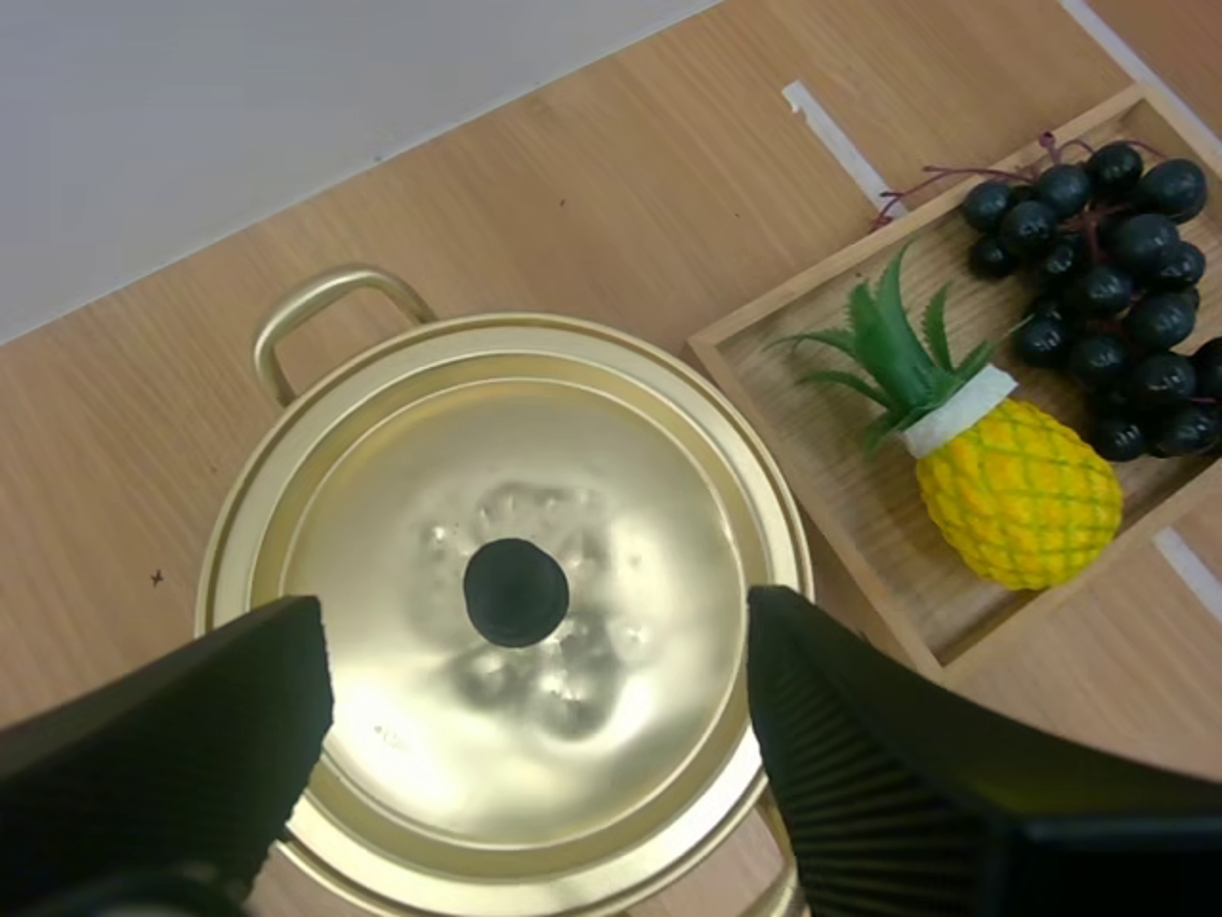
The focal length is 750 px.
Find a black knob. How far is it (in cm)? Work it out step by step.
Pixel: (514, 591)
Endpoints: (515, 539), (515, 646)
Apparent span = 646 - 539 = 107 px
Actual span ~ 2.8 cm
Depth = focal length * actual span / apparent span = 750 * 2.8 / 107 = 19.6 cm
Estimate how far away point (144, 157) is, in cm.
26.0
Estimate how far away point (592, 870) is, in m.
0.193
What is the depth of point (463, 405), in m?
0.228
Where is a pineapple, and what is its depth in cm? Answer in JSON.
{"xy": [1001, 486], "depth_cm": 24.4}
